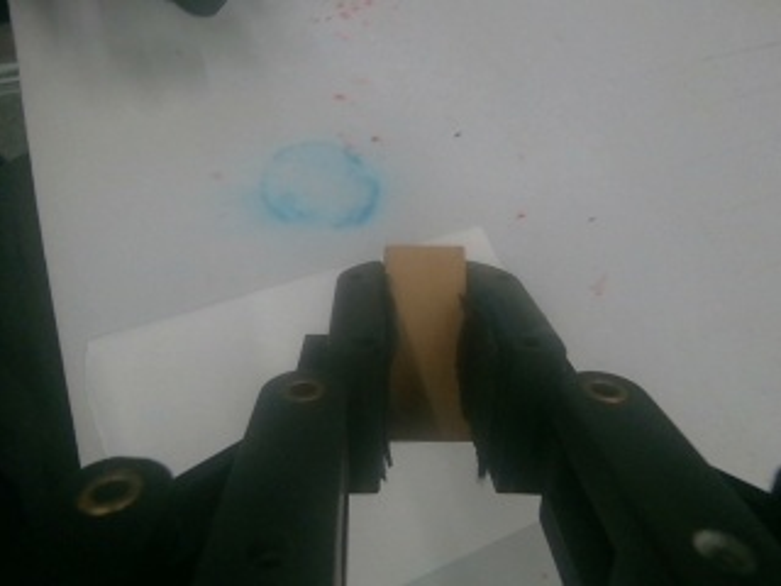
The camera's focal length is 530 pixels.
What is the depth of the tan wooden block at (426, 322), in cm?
9.7
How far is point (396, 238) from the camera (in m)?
0.21
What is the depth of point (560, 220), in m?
0.23
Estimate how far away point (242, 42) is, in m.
0.25
